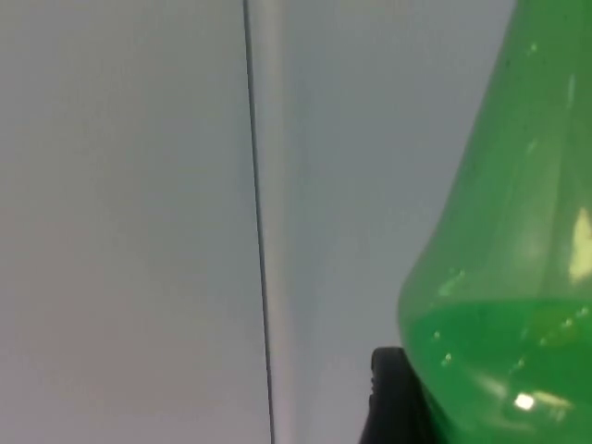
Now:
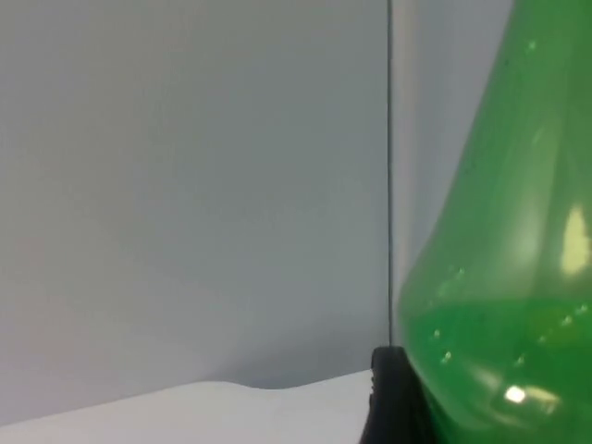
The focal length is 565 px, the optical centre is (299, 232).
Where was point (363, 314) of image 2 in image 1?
out of view
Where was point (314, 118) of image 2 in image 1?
[194, 389]
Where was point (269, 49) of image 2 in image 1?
[150, 343]
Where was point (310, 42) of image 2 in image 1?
[189, 330]
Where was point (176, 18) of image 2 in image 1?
[61, 334]
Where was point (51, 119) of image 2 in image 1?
out of view
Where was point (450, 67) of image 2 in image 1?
[318, 330]
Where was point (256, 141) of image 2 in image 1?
[139, 417]
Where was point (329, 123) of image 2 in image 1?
[209, 390]
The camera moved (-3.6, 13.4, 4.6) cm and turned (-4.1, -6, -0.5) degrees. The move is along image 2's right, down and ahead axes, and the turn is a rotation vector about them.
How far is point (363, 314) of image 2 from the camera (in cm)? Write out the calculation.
In image 1: out of view, so can't triangulate
Depth by eye: about 37.3 cm
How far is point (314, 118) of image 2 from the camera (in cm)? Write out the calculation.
In image 1: (194, 389)
Lens distortion: small
Corrected for the turn = (194, 389) rotated by (4.1, 6, 0.5) degrees = (254, 344)
Disparity in y = 344 - 118 = 226 px
Pixels from centre = 344 - 232 = 112 px
Depth = (focal length * move down - pixels from centre * move ahead) / disparity = (565 * 13.4 - 112 * 4.6) / 226 = (7571 - 515.2) / 226 = 7055.8 / 226 = 31.2 cm
